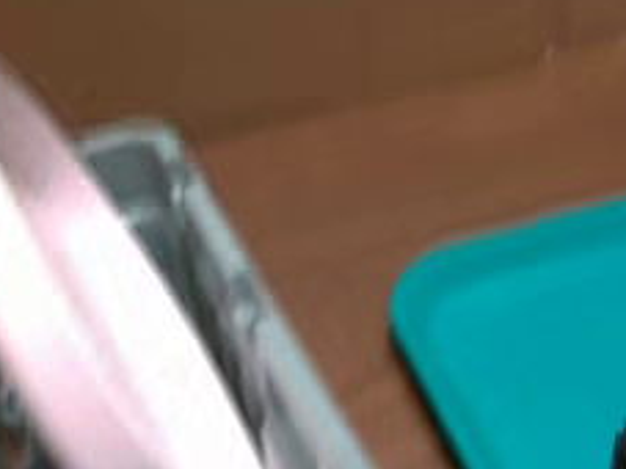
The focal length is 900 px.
lens-to-pixel <321, 362> distance:
414 mm.
pixel <426, 20> to pixel <508, 456> depth separation:
245 mm.
sensor-to-pixel <307, 205> distance:
521 mm.
pixel <591, 431> camera depth:
366 mm.
